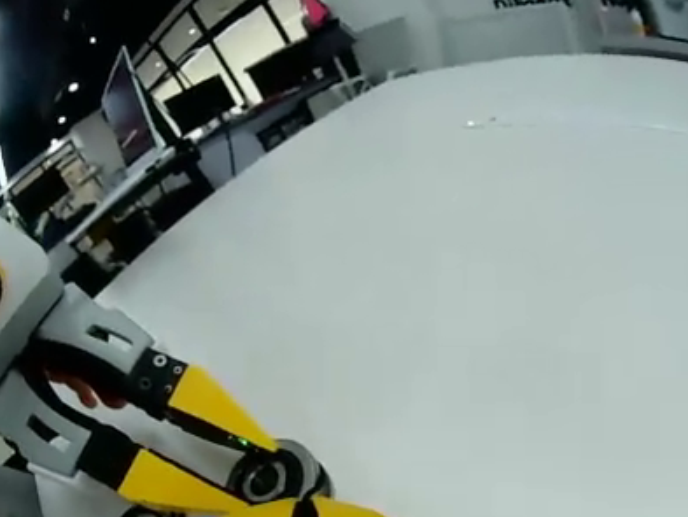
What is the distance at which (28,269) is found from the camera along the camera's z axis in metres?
0.12

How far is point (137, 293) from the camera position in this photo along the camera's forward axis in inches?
15.93

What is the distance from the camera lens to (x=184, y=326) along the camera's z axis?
28.4 cm

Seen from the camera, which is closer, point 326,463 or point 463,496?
point 463,496

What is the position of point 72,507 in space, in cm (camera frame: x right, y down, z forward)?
(-17.7, 15.8, 15.2)

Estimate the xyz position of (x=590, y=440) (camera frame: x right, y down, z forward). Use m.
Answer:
(0.094, 0.061, 0.102)

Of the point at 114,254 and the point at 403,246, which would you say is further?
the point at 114,254

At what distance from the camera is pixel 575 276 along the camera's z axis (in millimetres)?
170

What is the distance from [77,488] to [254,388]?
0.507ft

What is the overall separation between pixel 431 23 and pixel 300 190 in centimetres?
198.8

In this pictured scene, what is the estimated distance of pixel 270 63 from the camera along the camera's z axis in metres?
3.02

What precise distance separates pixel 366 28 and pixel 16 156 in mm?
4726

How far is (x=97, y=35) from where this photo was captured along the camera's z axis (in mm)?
2912

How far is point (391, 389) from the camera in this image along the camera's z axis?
15.9 centimetres

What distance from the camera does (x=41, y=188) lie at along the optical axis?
2625 millimetres

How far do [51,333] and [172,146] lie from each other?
0.59m

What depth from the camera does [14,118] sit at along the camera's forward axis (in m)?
2.88

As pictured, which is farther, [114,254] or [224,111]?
[114,254]

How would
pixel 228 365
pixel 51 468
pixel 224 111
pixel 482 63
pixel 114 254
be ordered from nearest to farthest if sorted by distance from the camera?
pixel 51 468 → pixel 228 365 → pixel 482 63 → pixel 224 111 → pixel 114 254

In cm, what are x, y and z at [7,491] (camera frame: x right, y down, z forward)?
(-27.1, 17.7, 15.8)

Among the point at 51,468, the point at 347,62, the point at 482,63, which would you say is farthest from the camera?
the point at 347,62

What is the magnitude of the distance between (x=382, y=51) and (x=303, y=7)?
0.58m

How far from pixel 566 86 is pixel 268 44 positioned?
139.98 inches
